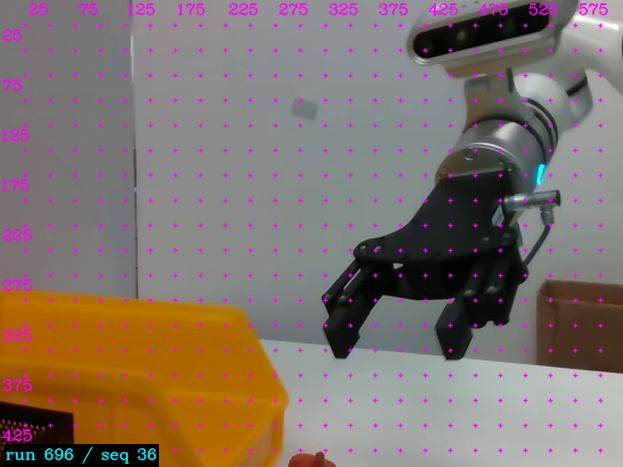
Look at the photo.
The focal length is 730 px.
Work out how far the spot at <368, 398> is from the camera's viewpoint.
It's roughly 66.7 cm from the lens.
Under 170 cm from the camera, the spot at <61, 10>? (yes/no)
Yes.
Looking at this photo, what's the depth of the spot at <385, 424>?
Estimated at 61.2 cm.
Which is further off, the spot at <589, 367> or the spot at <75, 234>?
The spot at <589, 367> is deeper.
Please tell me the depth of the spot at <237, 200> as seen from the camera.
That's 88.3 cm.
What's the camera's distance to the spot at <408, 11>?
The depth is 85.9 cm.
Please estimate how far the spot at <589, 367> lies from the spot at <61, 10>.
Around 212.8 cm, point to point.
